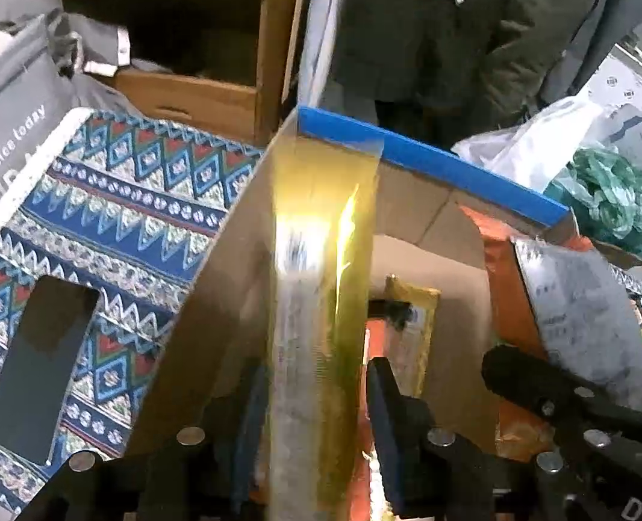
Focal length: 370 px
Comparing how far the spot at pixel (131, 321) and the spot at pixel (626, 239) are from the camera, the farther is the spot at pixel (626, 239).
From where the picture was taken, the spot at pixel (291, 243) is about 5.2 inches away.
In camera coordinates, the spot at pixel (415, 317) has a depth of 10.3 inches.
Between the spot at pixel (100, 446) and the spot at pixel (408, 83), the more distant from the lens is the spot at pixel (408, 83).
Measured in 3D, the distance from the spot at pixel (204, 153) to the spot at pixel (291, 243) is 10.0 inches.
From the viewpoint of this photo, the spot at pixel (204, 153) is 13.5 inches away.
